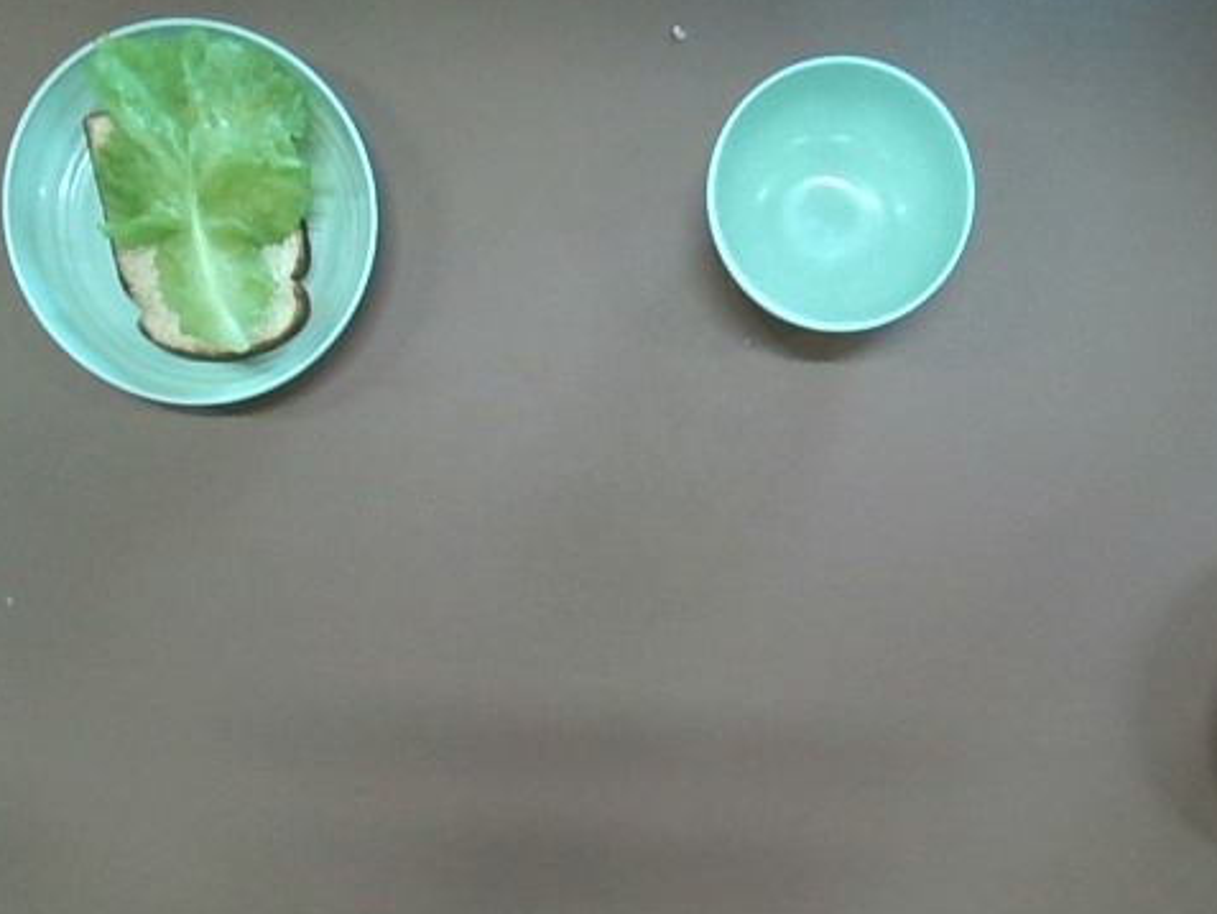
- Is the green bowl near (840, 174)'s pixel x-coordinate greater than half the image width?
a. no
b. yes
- b.
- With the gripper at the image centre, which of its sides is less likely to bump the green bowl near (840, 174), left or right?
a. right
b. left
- b.
